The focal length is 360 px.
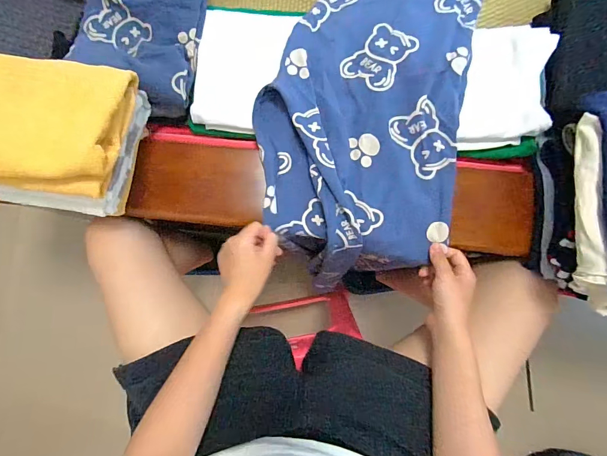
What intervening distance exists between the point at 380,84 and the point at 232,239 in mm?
303

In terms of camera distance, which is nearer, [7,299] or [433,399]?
[433,399]

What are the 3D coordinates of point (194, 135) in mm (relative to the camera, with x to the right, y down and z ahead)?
(-174, -146, 545)

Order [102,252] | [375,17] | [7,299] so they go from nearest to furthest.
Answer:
[102,252], [375,17], [7,299]

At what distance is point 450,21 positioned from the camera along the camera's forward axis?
533 millimetres

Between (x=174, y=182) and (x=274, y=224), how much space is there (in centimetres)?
16.8

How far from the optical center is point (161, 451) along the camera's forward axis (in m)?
0.36

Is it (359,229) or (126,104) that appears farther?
(359,229)

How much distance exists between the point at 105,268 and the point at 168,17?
381 millimetres

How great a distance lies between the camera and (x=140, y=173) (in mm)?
512

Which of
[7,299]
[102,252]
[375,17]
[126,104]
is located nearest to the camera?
[126,104]

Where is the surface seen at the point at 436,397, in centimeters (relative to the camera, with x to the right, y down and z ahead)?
(15.3, 19.7, 45.3)

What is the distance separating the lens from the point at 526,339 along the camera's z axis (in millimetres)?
510

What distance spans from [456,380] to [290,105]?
0.40 meters

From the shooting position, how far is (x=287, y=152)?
0.52 meters

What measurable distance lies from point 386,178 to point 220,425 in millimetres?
386

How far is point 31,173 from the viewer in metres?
0.37

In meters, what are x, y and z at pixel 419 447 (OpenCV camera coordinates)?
(0.129, 0.248, 0.441)

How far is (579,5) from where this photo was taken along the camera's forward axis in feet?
1.84

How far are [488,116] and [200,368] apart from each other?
0.52 m

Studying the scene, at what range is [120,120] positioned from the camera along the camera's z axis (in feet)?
1.33

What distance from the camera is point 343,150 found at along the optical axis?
1.724 feet

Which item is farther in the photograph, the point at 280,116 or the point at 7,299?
the point at 7,299
